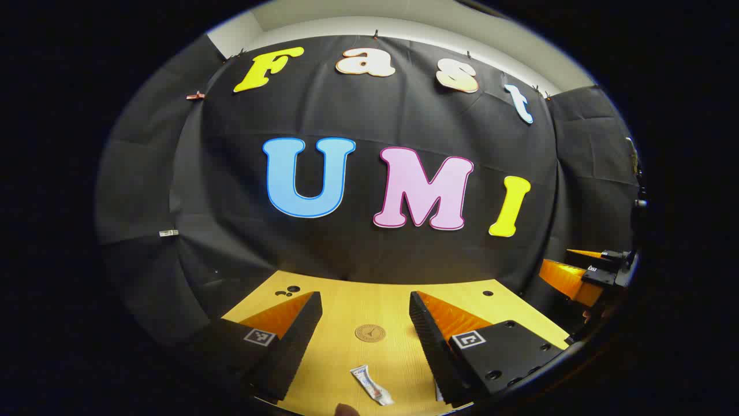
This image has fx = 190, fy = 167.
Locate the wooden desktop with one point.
(346, 306)

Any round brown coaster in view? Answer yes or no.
Yes

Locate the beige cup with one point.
Not in frame

